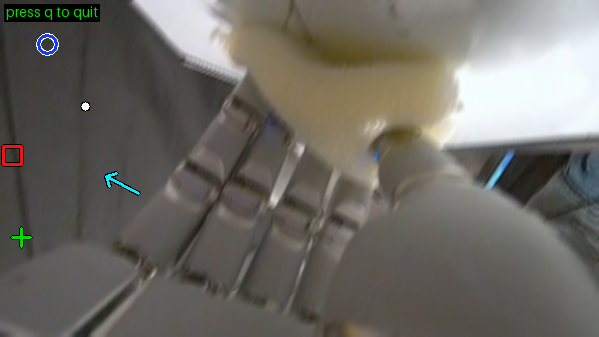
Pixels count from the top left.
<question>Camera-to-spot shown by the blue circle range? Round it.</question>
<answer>About 21 in</answer>
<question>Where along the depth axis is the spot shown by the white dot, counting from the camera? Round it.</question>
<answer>About 23 in</answer>
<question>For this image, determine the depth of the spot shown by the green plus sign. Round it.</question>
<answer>About 24 in</answer>
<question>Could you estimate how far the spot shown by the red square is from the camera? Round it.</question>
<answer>About 22 in</answer>
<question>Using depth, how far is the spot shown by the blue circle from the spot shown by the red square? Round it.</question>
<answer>About 7 in</answer>
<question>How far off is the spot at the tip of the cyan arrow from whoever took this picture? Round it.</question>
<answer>About 26 in</answer>
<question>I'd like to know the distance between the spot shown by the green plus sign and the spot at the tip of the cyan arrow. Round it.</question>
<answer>About 7 in</answer>
